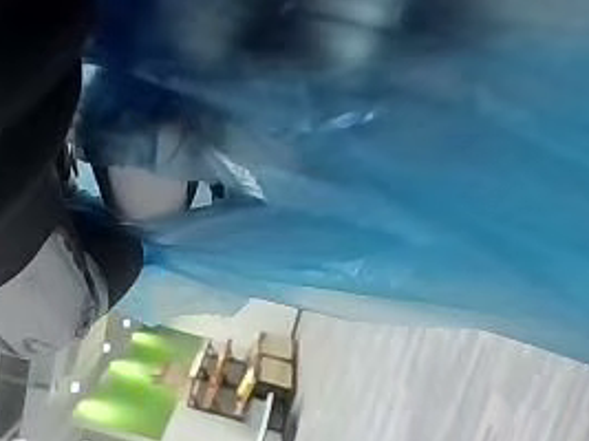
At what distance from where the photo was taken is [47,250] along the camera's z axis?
7.4 cm

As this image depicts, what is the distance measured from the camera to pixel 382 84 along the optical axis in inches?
3.27

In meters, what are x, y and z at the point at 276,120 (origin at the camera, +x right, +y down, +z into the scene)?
(-0.002, -0.013, 0.085)

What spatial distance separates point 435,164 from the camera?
86mm

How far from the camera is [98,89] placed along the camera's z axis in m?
0.086

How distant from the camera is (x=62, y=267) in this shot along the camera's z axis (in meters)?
0.077

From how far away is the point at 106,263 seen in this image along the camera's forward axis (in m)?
0.086

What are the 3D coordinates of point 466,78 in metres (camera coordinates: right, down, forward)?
(0.019, -0.016, 0.082)

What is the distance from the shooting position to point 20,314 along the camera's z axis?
0.250ft

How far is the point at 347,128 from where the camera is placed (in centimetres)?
8.5

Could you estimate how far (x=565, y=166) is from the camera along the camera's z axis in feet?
0.283
